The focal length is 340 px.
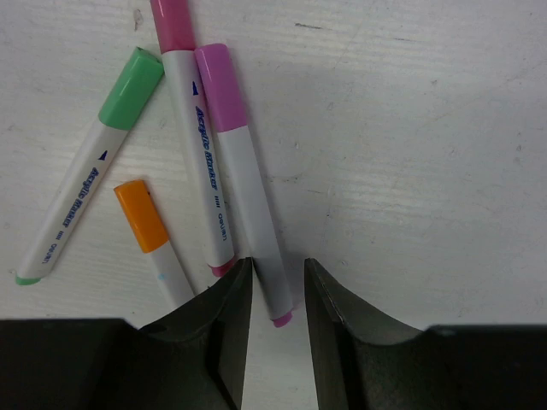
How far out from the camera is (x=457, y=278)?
0.516 feet

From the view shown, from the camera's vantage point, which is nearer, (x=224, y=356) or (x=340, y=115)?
(x=224, y=356)

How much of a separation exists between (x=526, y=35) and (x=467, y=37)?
0.021 metres

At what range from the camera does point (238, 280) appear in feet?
0.357

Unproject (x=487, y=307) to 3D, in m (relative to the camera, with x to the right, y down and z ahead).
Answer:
(0.101, 0.047, 0.162)

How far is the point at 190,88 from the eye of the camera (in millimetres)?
123

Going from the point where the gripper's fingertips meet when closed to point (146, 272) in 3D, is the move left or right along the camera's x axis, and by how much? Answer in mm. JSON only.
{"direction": "left", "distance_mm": 63}

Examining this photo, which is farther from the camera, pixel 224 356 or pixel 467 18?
pixel 467 18

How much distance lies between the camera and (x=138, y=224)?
0.143 metres

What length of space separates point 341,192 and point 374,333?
0.084m

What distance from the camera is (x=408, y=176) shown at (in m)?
0.141

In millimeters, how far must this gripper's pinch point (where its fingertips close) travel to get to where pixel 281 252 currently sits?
7

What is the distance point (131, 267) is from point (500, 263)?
0.174m

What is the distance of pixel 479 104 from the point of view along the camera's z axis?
13.0cm

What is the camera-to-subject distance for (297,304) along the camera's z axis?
16.5 cm

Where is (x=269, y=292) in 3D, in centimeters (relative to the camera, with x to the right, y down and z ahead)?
(-0.5, 3.7, 15.2)

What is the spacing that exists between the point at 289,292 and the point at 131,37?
124 mm

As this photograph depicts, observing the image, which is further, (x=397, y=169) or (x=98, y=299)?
(x=98, y=299)

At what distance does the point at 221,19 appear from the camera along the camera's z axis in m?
0.122

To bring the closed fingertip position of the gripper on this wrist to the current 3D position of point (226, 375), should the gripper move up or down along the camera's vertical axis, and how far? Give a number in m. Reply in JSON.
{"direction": "down", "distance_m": 0.020}

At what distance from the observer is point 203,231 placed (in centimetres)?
14.3

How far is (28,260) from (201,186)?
90 mm

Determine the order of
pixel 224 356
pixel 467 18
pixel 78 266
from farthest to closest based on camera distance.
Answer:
1. pixel 78 266
2. pixel 467 18
3. pixel 224 356

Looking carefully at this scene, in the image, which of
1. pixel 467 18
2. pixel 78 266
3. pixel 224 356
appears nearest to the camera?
pixel 224 356

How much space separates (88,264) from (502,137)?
19.3cm

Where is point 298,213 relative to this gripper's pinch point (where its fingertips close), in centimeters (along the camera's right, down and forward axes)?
(0.9, -1.6, -0.1)

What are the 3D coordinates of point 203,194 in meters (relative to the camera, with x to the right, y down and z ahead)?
(-0.031, -0.007, 0.136)
